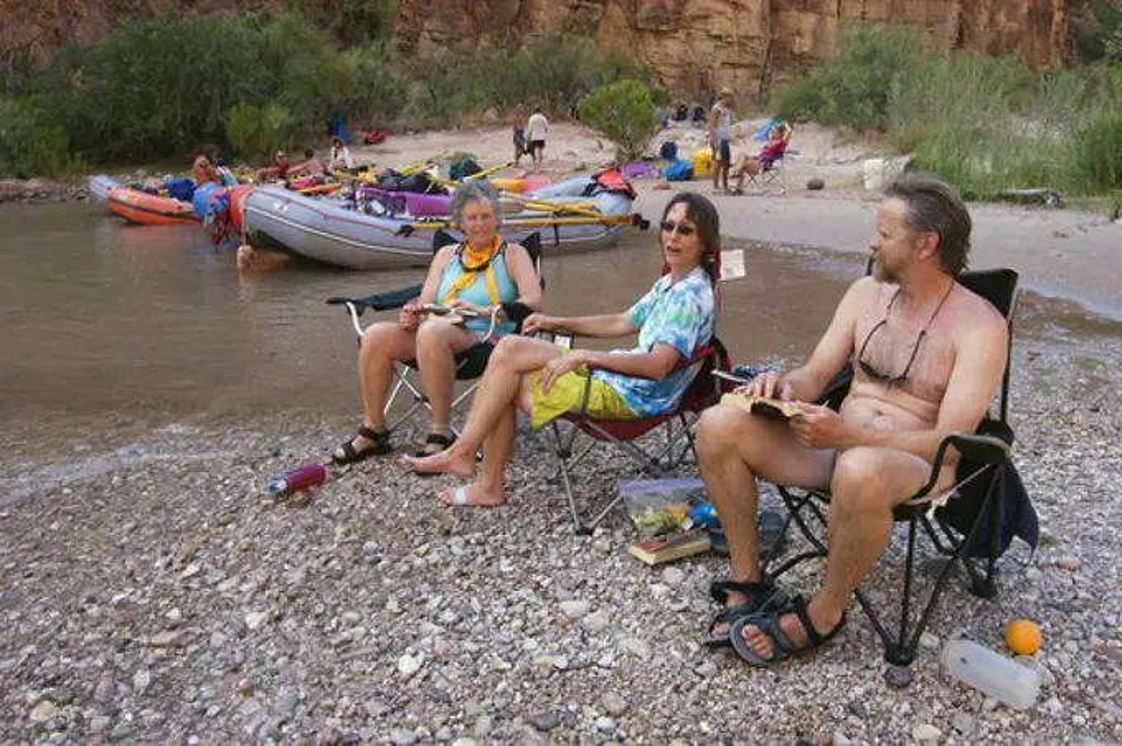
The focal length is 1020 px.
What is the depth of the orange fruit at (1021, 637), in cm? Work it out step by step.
Endpoints: (1004, 637), (1042, 637)
Real size ≈ 9.9 cm
Size in pixels = 1042 - 1004 = 38 px
Depth = focal length × real size / size in pixels = 1020 × 9.9 / 38 = 265.7 cm
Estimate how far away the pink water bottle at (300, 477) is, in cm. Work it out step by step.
Endpoints: (267, 490), (327, 470)
Real size ≈ 23.9 cm
Size in pixels = √((327 - 267)² + (490 - 470)²) = 63 px
Depth = focal length × real size / size in pixels = 1020 × 23.9 / 63 = 387.0 cm
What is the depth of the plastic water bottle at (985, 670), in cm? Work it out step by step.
Endpoints: (943, 649), (1038, 696)
Real size ≈ 26.0 cm
Size in pixels = √((1038 - 943)² + (696 - 649)²) = 106 px
Depth = focal length × real size / size in pixels = 1020 × 26.0 / 106 = 250.2 cm
